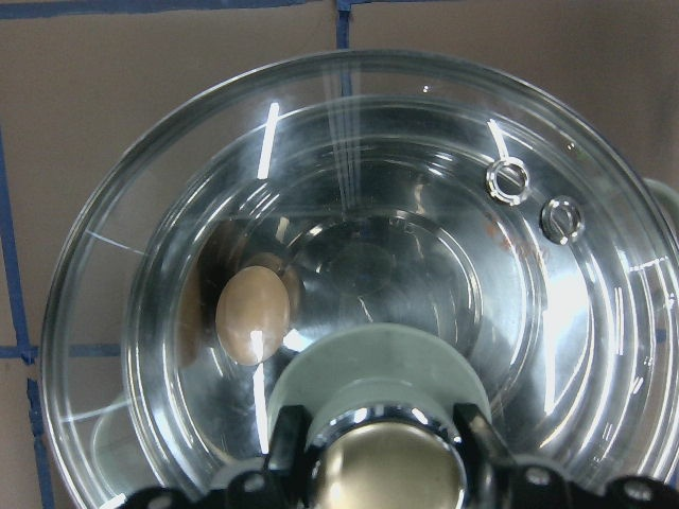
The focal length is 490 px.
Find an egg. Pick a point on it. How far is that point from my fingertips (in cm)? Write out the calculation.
Where the fingertips would meet: at (377, 432), depth ≈ 16.0 cm
Egg: at (253, 306), depth ≈ 25.8 cm
Forward = object depth − fingertip depth = 25.8 − 16.0 = 9.8 cm
Right of the fingertips ≈ -5.8 cm
Down from the fingertips ≈ -3.0 cm
Total distance = √(forward² + right² + down²) = √(9.8² + (-5.8)² + (-3.0)²) = 11.8 cm
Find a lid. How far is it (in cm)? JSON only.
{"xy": [414, 190], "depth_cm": 25.5}
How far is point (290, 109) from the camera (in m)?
0.207
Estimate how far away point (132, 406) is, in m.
0.223
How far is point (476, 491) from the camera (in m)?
0.132
